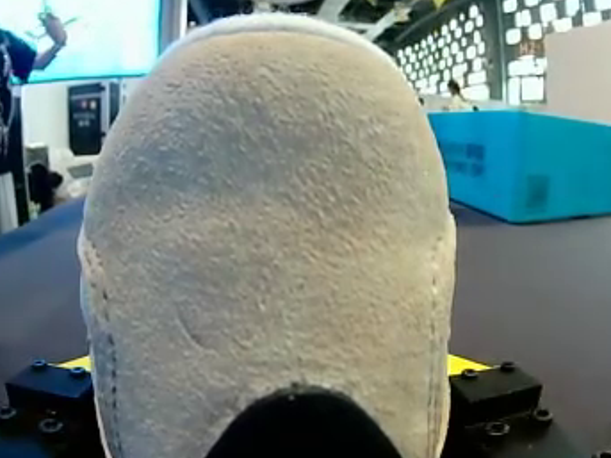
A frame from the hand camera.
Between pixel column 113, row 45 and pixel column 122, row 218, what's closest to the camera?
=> pixel column 122, row 218
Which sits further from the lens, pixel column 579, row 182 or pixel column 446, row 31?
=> pixel column 446, row 31
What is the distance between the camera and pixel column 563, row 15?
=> about 4.17m
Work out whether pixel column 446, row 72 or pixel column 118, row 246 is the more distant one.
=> pixel column 446, row 72
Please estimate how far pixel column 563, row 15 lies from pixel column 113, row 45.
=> about 6.24m
